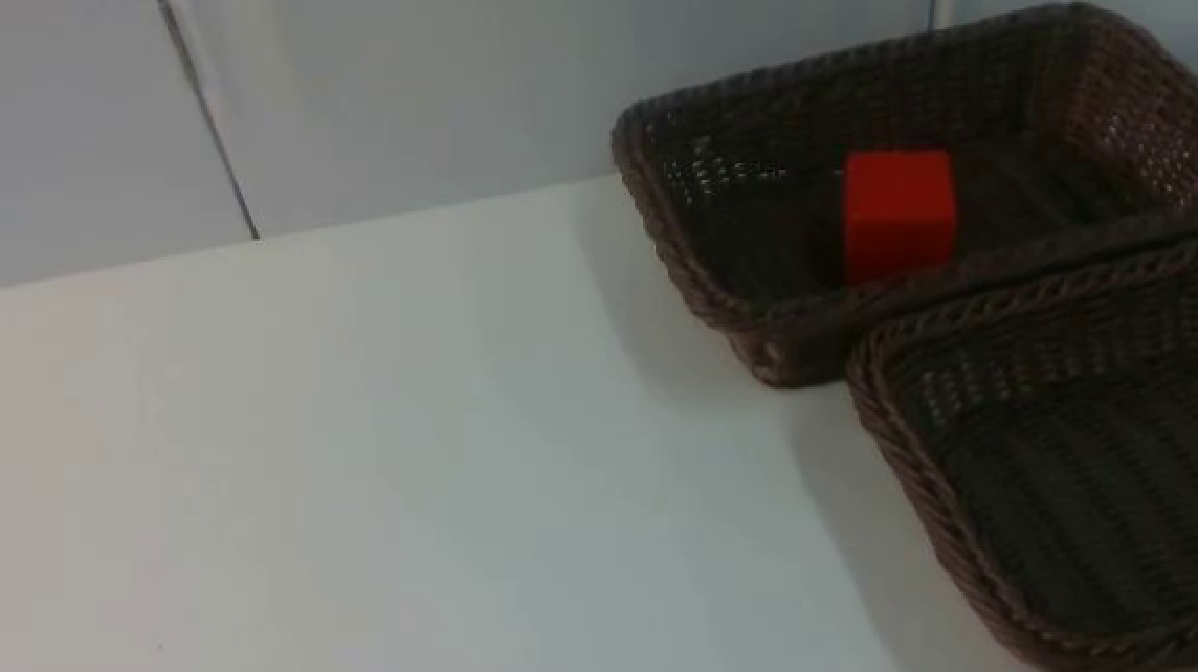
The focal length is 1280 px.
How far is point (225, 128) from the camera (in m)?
0.681
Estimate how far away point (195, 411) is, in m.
0.643
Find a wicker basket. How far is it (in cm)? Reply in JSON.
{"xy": [1094, 149], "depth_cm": 70.2}
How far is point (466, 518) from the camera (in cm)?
58.4
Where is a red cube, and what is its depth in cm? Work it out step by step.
Position in the image: (899, 191)
Edges: (845, 217), (956, 217)
Span in pixels = 956 − 845 = 111 px
Real span ≈ 5.1 cm
Distance = focal length × real span / span in pixels = 1280 × 5.1 / 111 = 58.8 cm
